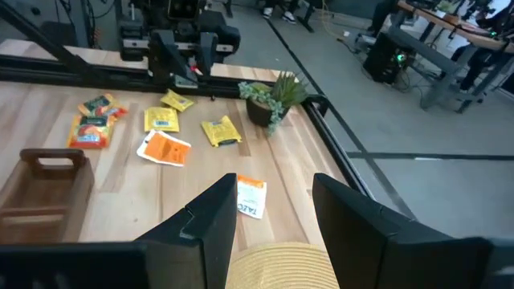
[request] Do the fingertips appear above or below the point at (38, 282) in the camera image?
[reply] above
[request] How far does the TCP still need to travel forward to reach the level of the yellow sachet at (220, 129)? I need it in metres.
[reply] roughly 0.420 m
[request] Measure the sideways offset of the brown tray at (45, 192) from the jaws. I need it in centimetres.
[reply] left 30.1 cm
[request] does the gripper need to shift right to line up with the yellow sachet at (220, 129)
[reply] no
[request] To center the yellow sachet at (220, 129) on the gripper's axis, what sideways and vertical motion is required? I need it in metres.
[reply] left 0.084 m and down 0.110 m
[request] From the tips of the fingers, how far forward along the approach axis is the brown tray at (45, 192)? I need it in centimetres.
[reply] roughly 21.4 cm
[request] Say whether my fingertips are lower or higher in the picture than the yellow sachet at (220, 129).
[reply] lower
